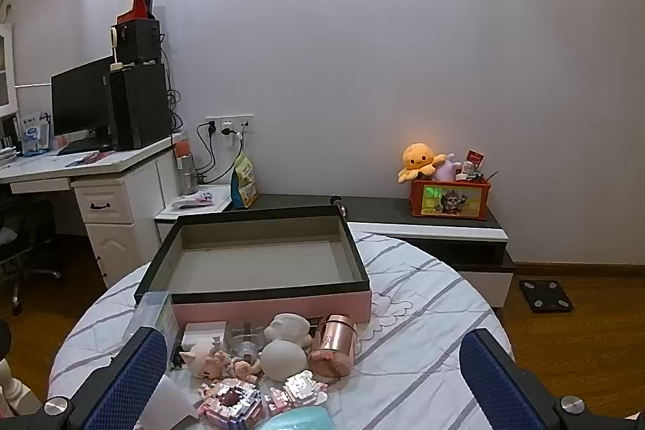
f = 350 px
If the box at (458, 200) rested centered on top of the copper jar, would it hide the copper jar from a camera looking straight down?
A) yes
B) no
A) yes
Should a claim that the box at (458, 200) takes up more space than the copper jar be corrected?
A) no
B) yes
A) no
With pixel columns counted from the left edge, is the centre column minus the box at (458, 200)'s column positive or negative?
A) positive
B) negative
B) negative
